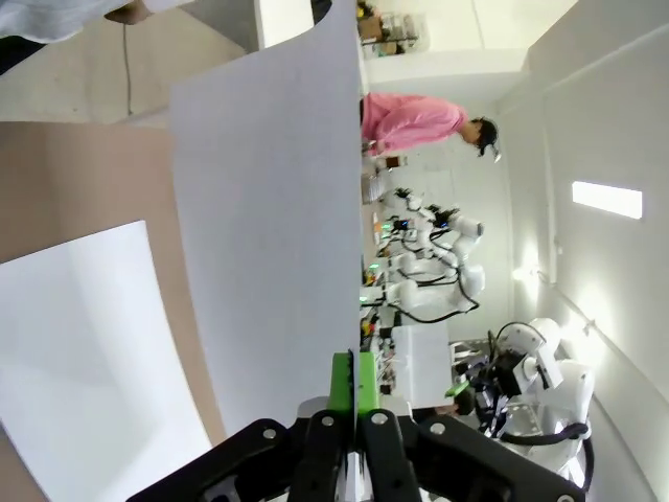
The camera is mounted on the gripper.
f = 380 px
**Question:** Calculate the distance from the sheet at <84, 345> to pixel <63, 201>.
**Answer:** 113 mm

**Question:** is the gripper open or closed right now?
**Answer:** the gripper looks closed, with its green fingertips pressed together.

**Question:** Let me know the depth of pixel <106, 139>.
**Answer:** 284 mm

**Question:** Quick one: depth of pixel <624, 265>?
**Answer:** 2033 mm

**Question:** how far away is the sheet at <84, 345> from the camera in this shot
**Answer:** 245 mm

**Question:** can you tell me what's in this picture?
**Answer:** it's a sideways view of a bright white room with large pale sheets over a brown surface near a black gripper with green tips, plus several white robot arms and a person in a pink top and dark cap in the background.

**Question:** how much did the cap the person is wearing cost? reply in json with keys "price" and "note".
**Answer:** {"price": null, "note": "can't tell what the cap cost from a photo"}

